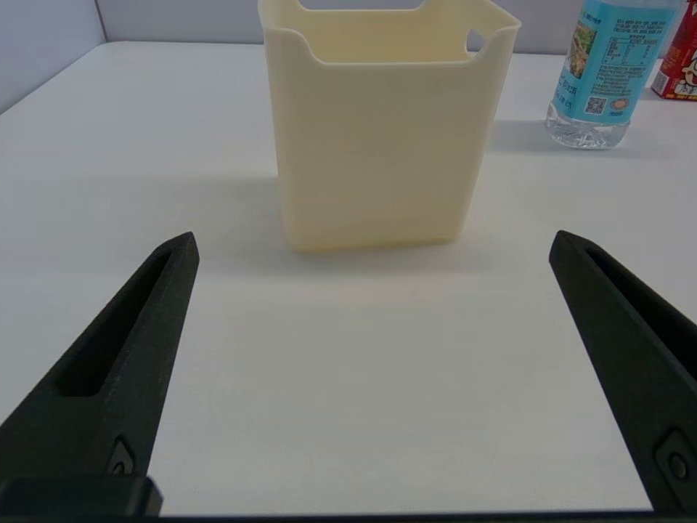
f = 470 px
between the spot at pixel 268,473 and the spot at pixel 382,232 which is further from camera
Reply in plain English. When the spot at pixel 268,473 and the spot at pixel 382,232 are compared by camera distance, the farther is the spot at pixel 382,232.
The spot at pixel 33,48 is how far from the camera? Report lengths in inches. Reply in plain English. From the lens, the spot at pixel 33,48 is about 18.3 in away.
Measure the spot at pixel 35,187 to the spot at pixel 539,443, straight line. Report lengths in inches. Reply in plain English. In the real scene, the spot at pixel 35,187 and the spot at pixel 539,443 are separated by 13.9 in, point to point.
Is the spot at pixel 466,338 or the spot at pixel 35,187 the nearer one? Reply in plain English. In the depth comparison of the spot at pixel 466,338 and the spot at pixel 35,187, the closer one is the spot at pixel 466,338.
